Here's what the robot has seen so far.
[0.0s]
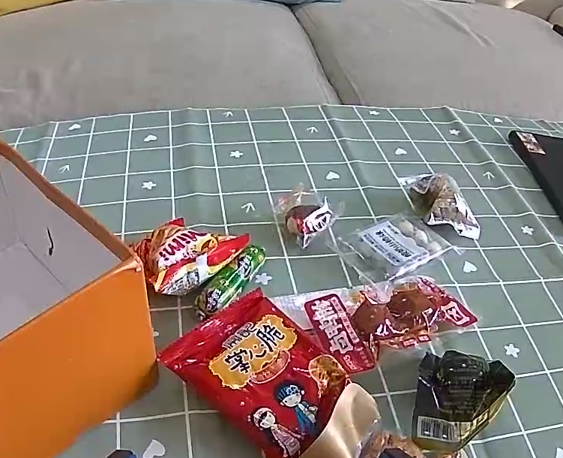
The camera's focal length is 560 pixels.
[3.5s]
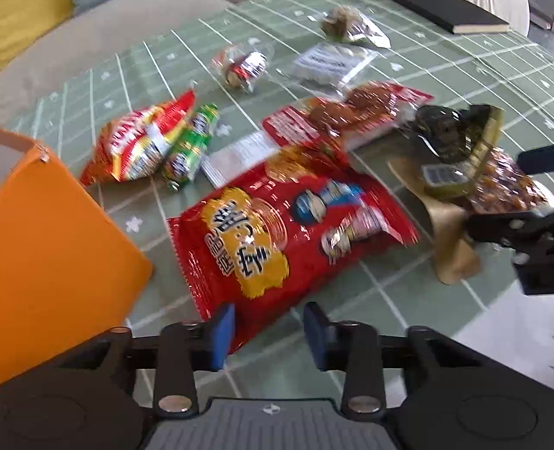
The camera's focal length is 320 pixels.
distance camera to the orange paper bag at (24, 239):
10.1 cm
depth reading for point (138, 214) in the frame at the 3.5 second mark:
22.2 cm
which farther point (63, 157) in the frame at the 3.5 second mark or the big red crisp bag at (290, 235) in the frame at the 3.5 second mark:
point (63, 157) in the frame at the 3.5 second mark
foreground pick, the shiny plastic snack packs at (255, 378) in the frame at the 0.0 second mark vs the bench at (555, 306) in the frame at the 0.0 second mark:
the shiny plastic snack packs
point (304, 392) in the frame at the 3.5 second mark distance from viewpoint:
14.5 cm
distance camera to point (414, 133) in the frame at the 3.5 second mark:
20.3 cm
